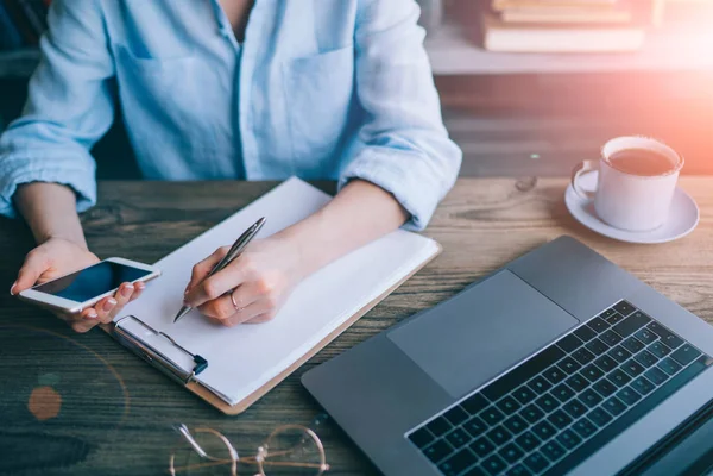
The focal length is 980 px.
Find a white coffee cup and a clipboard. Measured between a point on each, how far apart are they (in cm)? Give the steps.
White coffee cup: pixel (630, 187), depth ≈ 99.5 cm
Clipboard: pixel (200, 362), depth ≈ 87.2 cm
Offset in the image plane ≈ 44.8 cm
Depth offset = 99.5 - 87.2 = 12.3 cm
Total distance = sqrt(offset in the image plane^2 + depth offset^2) = sqrt(44.8^2 + 12.3^2) = 46.5 cm
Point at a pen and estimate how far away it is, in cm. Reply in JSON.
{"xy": [228, 257], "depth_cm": 91.2}
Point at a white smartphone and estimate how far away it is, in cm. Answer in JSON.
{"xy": [88, 285], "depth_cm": 91.0}
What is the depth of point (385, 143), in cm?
109.7
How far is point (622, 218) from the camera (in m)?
1.020
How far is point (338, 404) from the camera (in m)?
0.846
